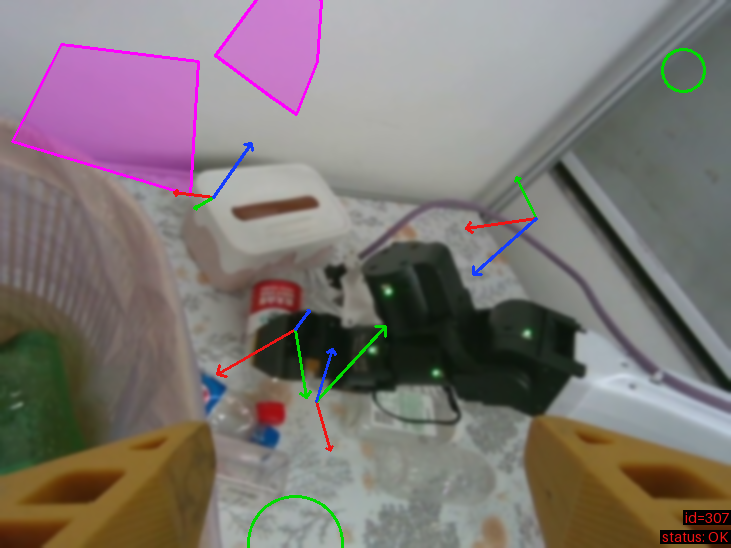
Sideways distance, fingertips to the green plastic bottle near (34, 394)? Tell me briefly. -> For the green plastic bottle near (34, 394): 171 millimeters left.
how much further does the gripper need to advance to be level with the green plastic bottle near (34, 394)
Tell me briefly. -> 109 millimeters forward.
